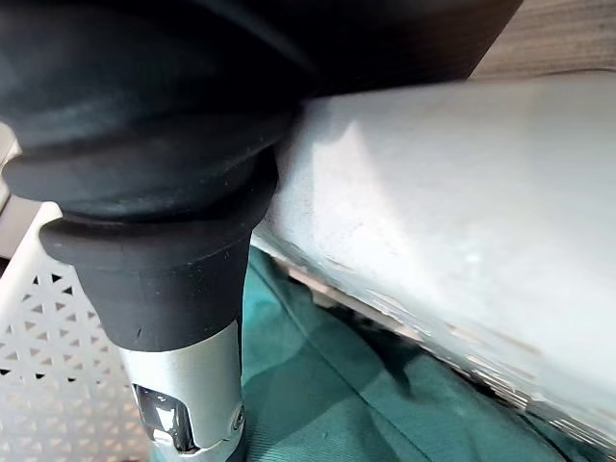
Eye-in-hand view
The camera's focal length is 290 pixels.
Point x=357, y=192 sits 0.053 m from the camera.
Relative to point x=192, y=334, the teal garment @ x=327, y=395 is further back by 0.048 m.
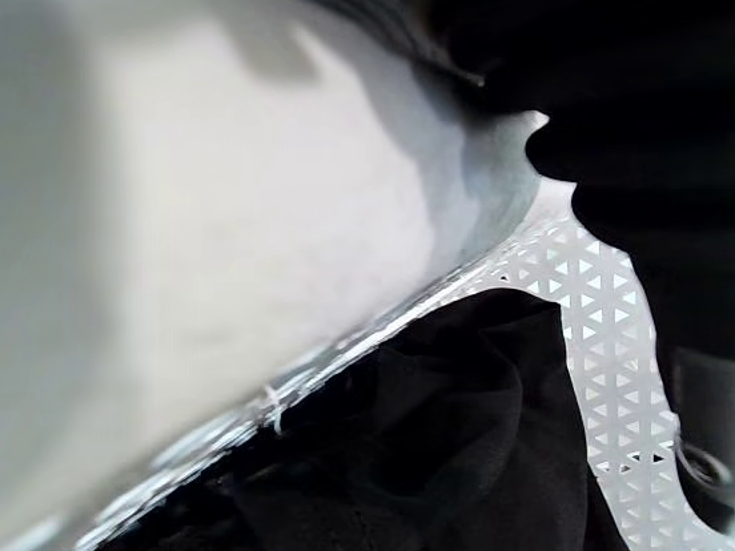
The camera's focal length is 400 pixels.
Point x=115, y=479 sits 0.064 m from the camera.
